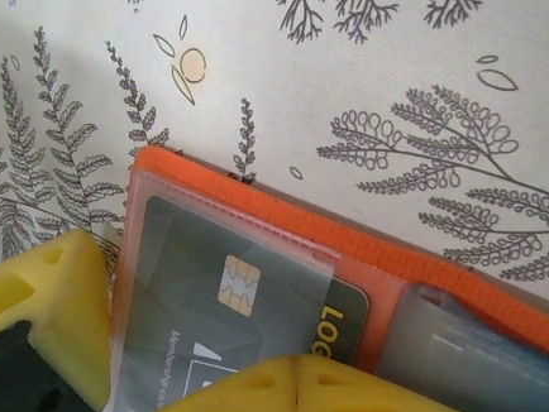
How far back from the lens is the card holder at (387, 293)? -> 8.6 cm.
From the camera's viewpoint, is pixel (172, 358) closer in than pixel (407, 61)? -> No.
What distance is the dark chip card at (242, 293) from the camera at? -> 10.4 cm.
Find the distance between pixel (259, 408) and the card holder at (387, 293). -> 3.0 cm.
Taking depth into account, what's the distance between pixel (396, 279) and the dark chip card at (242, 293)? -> 3.4 cm.
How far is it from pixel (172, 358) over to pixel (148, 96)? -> 6.2 cm.
